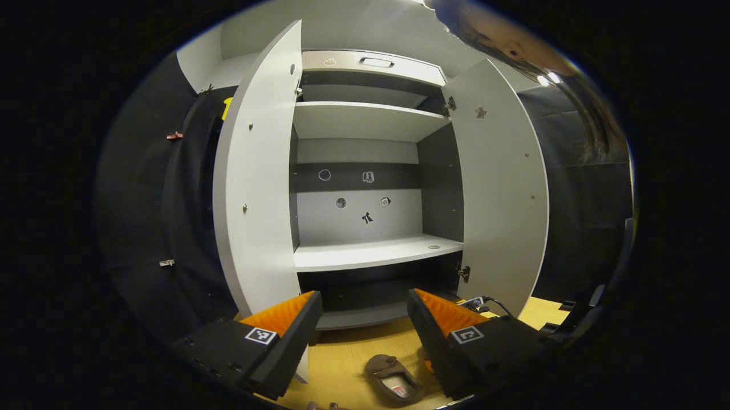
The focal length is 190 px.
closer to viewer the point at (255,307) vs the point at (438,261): the point at (255,307)
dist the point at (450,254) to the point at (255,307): 22 inches
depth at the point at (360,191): 27 inches
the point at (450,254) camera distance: 21 inches
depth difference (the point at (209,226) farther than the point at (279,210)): 13 inches
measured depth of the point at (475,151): 15 inches
